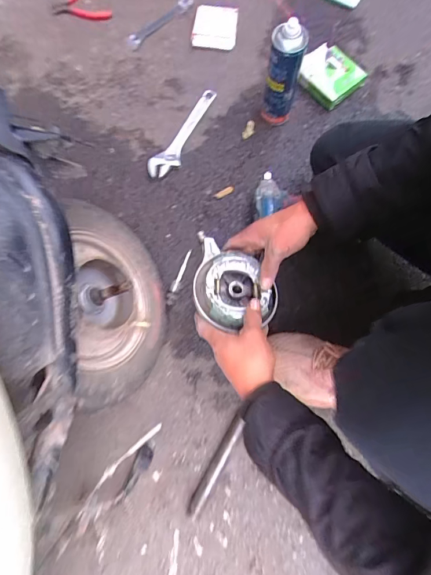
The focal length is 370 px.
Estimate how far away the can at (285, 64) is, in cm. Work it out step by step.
Opposite edges: (292, 16), (278, 124)
Actual size across the view ~ 21.1 cm
Apparent size = sqrt((292 - 278)**2 + (124 - 16)**2) = 109 px
Distance from the camera = focal length * actual size / apparent size = 370 * 21.1 / 109 = 71.6 cm
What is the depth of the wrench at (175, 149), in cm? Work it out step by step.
Opposite edges: (216, 94), (149, 176)
Actual size across the view ~ 23.7 cm
Apparent size = sqrt((216 - 149)**2 + (176 - 94)**2) = 106 px
Distance from the camera = focal length * actual size / apparent size = 370 * 23.7 / 106 = 82.7 cm
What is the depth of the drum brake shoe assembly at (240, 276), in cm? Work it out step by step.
Opposite edges: (199, 232), (266, 325)
Actual size across the view ~ 17.1 cm
Apparent size = sqrt((266 - 199)**2 + (325 - 232)**2) = 115 px
Distance from the camera = focal length * actual size / apparent size = 370 * 17.1 / 115 = 55.0 cm
